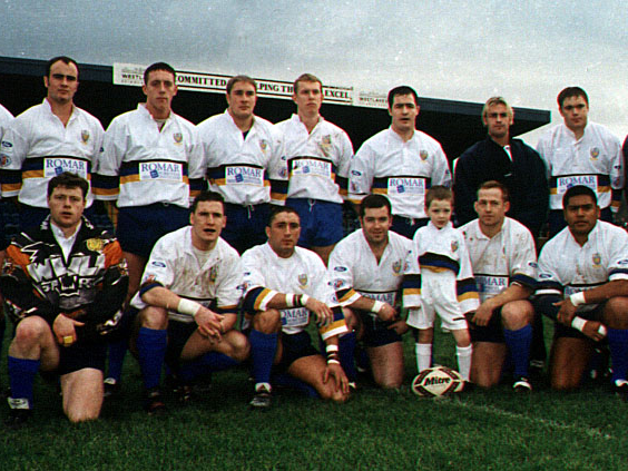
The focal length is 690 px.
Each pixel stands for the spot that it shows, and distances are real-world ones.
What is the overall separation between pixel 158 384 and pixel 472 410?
5.81 feet

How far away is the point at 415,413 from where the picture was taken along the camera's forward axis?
371 centimetres

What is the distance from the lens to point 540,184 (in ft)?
17.5

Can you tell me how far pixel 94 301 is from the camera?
381cm

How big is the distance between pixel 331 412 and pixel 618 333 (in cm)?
189

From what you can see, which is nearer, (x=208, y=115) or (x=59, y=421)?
(x=59, y=421)

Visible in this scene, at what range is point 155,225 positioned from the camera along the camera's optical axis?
4.68 meters

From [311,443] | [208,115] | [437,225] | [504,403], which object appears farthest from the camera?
[208,115]

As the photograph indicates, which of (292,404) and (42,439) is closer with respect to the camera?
(42,439)

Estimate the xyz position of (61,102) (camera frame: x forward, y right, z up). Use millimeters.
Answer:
(4568, -1651, 869)

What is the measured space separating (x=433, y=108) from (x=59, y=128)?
53.6ft

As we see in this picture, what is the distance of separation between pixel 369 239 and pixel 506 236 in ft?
3.11

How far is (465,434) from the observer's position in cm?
325

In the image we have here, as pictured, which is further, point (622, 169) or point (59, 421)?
point (622, 169)

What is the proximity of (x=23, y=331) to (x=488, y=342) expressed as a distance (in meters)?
2.84

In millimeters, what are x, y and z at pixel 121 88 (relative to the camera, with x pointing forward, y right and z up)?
(17526, -4838, 3707)

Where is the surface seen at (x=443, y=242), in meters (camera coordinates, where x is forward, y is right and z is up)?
(4.59, 0.87, -0.04)

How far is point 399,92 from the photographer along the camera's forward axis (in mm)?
5368

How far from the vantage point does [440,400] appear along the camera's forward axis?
407cm

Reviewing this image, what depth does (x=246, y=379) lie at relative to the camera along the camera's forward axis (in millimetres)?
4972

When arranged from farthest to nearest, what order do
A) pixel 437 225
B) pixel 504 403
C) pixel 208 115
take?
1. pixel 208 115
2. pixel 437 225
3. pixel 504 403

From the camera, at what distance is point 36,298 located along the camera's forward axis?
370cm

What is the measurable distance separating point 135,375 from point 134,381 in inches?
8.9
